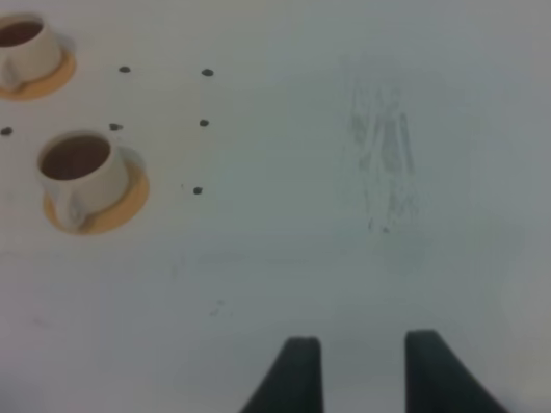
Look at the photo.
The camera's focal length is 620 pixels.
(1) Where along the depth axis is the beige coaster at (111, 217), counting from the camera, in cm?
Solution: 44 cm
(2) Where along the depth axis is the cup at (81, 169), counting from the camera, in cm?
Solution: 44 cm
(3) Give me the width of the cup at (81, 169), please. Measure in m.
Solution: 0.05 m
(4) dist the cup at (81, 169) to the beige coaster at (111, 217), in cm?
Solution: 4 cm
